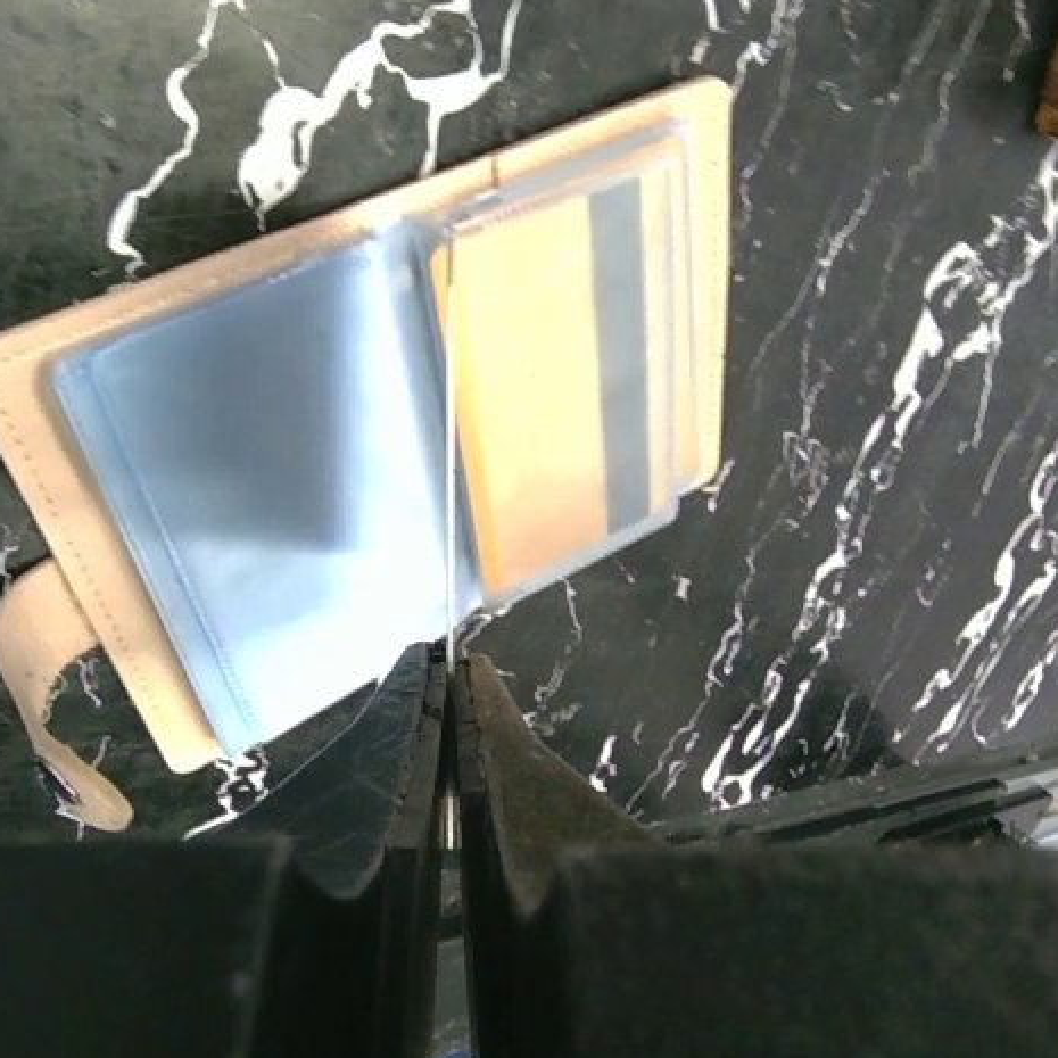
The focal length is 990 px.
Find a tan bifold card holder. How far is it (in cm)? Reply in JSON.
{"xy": [356, 426], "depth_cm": 19.3}
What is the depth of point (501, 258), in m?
0.19
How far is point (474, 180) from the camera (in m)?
0.18
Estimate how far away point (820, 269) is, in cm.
25.9
